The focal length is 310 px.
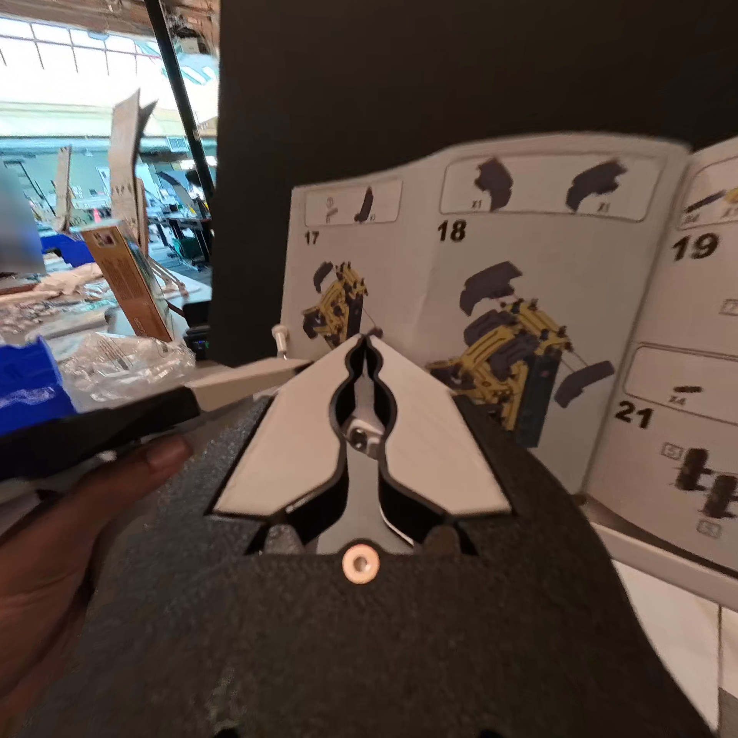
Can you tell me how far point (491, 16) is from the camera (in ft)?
0.398

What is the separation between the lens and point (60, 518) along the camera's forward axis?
12.2 centimetres

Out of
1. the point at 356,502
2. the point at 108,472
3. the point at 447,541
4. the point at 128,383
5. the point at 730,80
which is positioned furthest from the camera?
the point at 128,383

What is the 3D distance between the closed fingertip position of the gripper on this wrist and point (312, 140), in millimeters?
124

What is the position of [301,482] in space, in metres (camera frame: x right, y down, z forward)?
(-0.015, 0.026, 0.070)

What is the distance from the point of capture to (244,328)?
0.768 ft

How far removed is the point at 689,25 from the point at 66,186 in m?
2.435

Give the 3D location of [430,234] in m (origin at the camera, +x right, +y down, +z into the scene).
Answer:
(0.027, -0.059, 0.136)

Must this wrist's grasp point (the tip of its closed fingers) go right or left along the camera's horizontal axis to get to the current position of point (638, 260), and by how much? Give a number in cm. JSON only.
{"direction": "right", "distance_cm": 9.0}

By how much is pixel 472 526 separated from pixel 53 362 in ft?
1.617

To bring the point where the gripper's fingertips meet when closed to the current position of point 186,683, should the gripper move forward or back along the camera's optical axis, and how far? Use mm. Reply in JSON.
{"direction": "back", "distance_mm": 113}

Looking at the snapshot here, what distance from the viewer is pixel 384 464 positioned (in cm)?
7.5

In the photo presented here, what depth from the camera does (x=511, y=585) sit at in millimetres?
50

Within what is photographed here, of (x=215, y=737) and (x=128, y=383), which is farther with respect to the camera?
(x=128, y=383)

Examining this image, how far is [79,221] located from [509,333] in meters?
4.526

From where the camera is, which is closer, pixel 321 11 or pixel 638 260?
pixel 638 260

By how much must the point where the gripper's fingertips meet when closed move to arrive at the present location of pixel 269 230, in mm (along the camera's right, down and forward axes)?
(-67, -78, 56)

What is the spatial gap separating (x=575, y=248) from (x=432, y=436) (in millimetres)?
86

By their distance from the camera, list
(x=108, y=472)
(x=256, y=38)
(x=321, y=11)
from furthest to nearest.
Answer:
(x=256, y=38)
(x=321, y=11)
(x=108, y=472)

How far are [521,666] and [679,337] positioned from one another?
11.1cm

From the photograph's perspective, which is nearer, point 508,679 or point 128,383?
point 508,679

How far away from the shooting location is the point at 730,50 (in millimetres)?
88

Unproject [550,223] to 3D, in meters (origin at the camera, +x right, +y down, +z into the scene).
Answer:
(0.065, -0.052, 0.111)

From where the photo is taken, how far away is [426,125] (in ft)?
0.461

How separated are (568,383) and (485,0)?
15.3 centimetres

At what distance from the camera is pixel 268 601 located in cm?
4.8

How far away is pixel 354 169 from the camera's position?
164 mm
